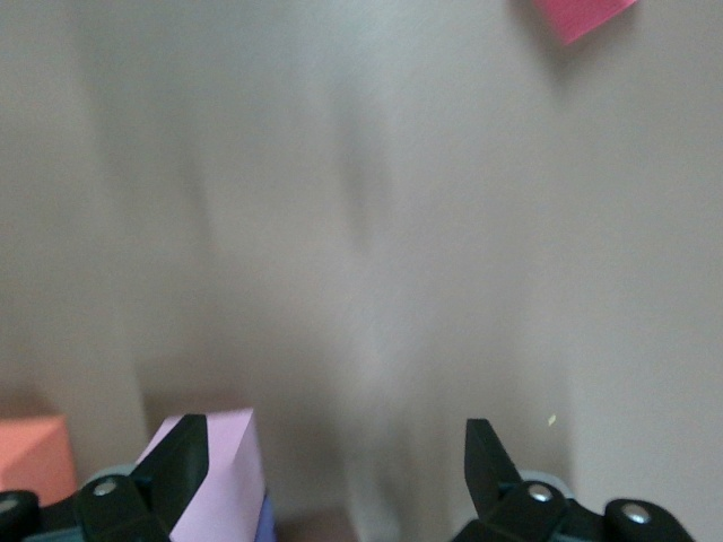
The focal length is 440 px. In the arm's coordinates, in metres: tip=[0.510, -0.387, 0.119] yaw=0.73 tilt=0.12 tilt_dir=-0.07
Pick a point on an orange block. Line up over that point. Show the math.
Orange block: at (36, 456)
Going straight down, the gripper lands at: (333, 337)
Gap right in the image: about -0.182 m
Gap up in the image: about -0.061 m
Image right, in the arm's axes = (cos(yaw), sin(yaw)) = (cos(0.73), sin(0.73)) = (0.745, 0.667)
Image up, in the arm's axes = (-sin(yaw), cos(yaw)) = (-0.667, 0.745)
Move = gap right * image right + gap up * image up = -0.182 * (0.745, 0.667) + (-0.061) * (-0.667, 0.745) = (-0.095, -0.167) m
Target = tip + move = (0.510, -0.387) + (-0.095, -0.167) = (0.415, -0.554) m
Length of the move = sqrt((-0.095)^2 + (-0.167)^2) = 0.192 m
Lined up before moving (within 0.02 m)? 0.192 >= 0.02, so no
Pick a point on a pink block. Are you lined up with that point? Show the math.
Pink block: at (573, 17)
Going straight down, the gripper lands at: (333, 337)
Gap right in the image: about 0.135 m
Gap up in the image: about 0.184 m
Image right, in the arm's axes = (cos(yaw), sin(yaw)) = (cos(0.73), sin(0.73)) = (0.745, 0.667)
Image up, in the arm's axes = (-sin(yaw), cos(yaw)) = (-0.667, 0.745)
Move = gap right * image right + gap up * image up = 0.135 * (0.745, 0.667) + 0.184 * (-0.667, 0.745) = (-0.022, 0.227) m
Target = tip + move = (0.510, -0.387) + (-0.022, 0.227) = (0.488, -0.160) m
Length of the move = sqrt((-0.022)^2 + 0.227^2) = 0.228 m
Lined up (within 0.02 m)? 0.228 >= 0.02, so no
